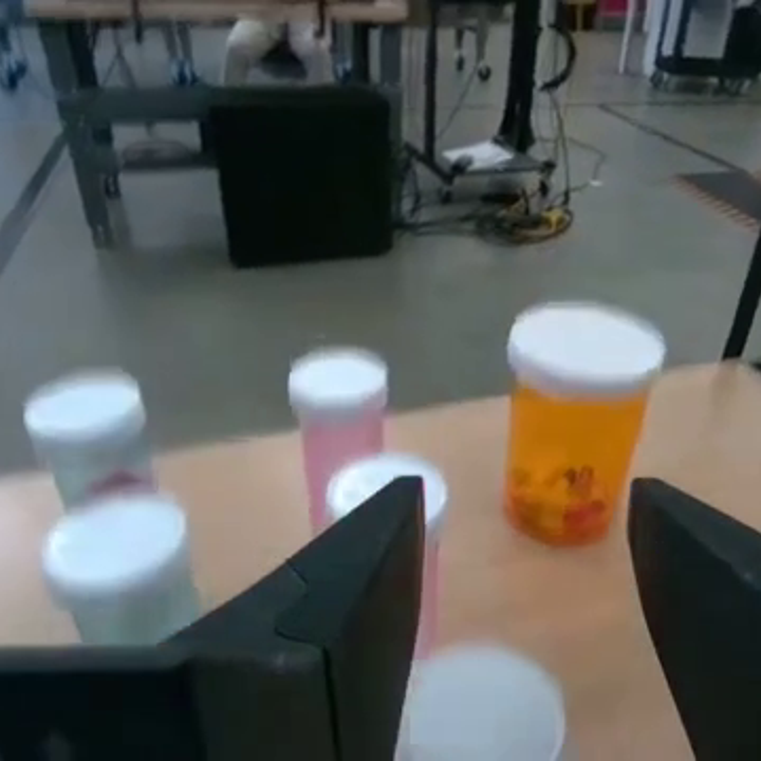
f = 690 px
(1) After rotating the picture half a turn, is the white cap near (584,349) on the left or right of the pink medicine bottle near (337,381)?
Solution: Left
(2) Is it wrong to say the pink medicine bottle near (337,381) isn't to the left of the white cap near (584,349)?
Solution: Yes
